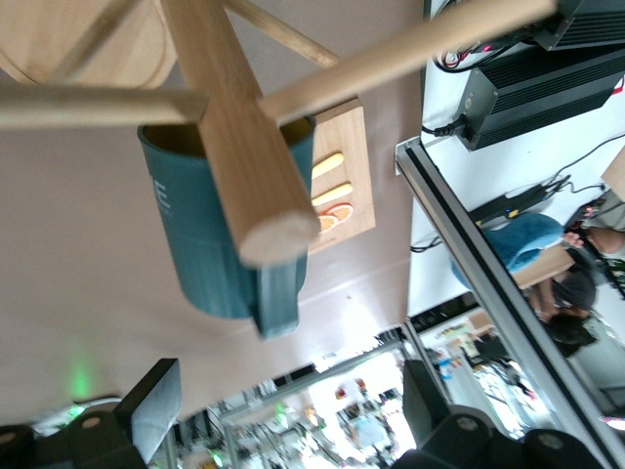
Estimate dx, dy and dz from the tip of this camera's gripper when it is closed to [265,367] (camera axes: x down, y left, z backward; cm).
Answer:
(43.9, 18.6, -130.4)

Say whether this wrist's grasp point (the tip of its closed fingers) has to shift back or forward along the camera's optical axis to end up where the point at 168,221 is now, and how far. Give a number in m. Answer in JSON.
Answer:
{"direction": "back", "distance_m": 0.030}

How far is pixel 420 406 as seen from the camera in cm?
12.4

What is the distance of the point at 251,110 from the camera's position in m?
0.114

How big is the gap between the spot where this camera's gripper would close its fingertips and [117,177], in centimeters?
37.3

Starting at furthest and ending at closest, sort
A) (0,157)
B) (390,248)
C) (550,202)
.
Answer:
(550,202)
(390,248)
(0,157)

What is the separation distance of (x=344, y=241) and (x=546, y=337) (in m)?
0.431

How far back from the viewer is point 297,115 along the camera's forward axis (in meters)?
0.117

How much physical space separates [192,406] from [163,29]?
161.0cm

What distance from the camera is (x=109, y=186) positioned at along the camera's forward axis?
1.450 feet

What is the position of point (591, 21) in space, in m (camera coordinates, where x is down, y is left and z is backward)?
(-0.252, -0.319, -0.435)

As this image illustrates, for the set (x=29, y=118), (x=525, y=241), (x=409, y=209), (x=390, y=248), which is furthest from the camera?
(x=525, y=241)

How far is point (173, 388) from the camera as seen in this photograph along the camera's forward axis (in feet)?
0.471

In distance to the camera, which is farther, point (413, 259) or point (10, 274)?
point (413, 259)

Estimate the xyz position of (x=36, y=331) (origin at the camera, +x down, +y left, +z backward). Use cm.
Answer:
(16.0, 47.9, -64.4)

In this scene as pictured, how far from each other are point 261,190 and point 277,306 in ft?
0.209

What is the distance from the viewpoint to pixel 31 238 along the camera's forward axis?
0.465m

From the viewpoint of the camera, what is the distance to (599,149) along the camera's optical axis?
2.970ft

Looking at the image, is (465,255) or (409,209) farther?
(409,209)

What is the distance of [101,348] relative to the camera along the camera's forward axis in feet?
2.602

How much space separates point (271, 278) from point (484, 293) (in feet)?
1.337

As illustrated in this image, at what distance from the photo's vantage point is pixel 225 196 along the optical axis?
103 mm

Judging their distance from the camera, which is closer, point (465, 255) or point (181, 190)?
point (181, 190)

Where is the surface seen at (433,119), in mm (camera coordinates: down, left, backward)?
(-181, -179, -574)

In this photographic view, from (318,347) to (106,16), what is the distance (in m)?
1.443

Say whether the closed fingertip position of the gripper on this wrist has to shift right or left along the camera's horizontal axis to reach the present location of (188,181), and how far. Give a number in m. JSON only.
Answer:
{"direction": "left", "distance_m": 0.029}

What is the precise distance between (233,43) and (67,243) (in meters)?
0.474
